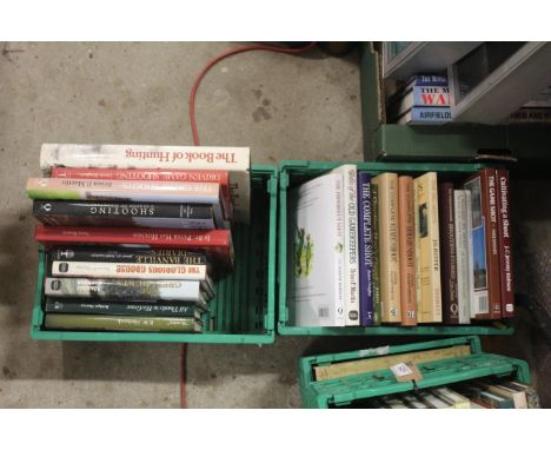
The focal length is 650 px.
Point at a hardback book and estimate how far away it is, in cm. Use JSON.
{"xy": [158, 160], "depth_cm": 95.1}
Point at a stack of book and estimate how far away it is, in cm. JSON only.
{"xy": [398, 249], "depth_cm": 103.0}
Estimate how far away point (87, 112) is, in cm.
126.2
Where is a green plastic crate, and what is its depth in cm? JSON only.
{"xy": [231, 292], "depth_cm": 119.2}
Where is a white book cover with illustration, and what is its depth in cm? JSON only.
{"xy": [316, 253], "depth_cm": 104.8}
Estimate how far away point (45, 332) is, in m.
1.006
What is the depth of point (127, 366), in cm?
119.3
